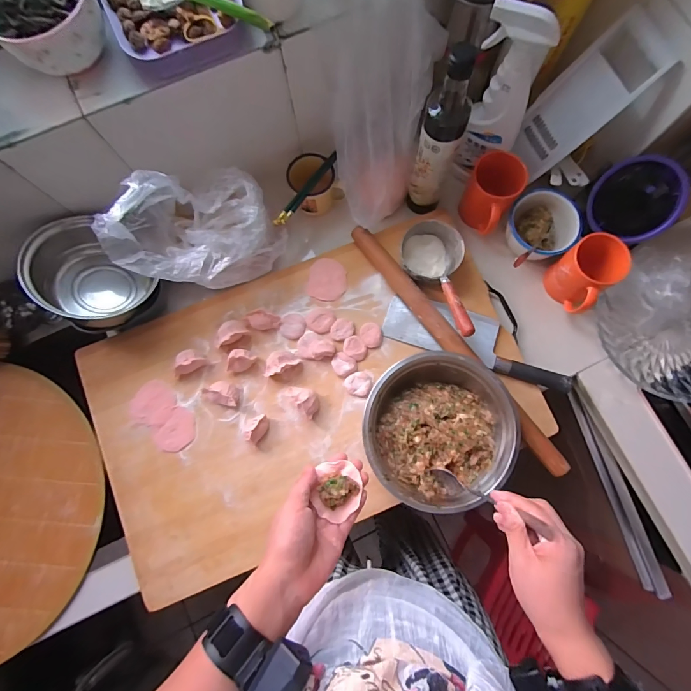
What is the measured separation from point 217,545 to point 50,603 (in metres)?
0.280

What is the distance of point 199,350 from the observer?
0.590 metres

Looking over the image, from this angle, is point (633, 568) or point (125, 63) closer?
point (125, 63)

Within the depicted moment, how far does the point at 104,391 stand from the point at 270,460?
0.931 ft

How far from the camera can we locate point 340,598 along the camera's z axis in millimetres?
412

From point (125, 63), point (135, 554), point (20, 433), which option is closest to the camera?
point (125, 63)

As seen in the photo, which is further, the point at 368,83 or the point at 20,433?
the point at 20,433

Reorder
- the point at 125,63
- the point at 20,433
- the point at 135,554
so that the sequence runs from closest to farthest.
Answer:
the point at 125,63 → the point at 135,554 → the point at 20,433

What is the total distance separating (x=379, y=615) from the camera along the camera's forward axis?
384mm

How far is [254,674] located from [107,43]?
664 millimetres

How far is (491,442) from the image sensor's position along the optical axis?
0.507 meters

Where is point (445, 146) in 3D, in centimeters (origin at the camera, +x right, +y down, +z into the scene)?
(13.9, -27.5, 51.0)

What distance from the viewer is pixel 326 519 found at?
0.396m

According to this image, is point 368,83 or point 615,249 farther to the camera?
point 615,249

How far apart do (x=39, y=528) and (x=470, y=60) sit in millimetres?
864

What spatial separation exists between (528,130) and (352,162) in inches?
12.36

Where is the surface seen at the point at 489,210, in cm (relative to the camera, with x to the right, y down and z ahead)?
(23.2, -21.6, 58.4)

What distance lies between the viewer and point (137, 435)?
56.7 centimetres

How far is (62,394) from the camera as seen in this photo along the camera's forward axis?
60.2cm

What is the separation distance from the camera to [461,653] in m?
0.365

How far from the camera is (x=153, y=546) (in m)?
0.527

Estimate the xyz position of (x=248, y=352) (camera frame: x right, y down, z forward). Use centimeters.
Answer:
(-14.9, 1.1, 56.4)

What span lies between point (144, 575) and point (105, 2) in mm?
733
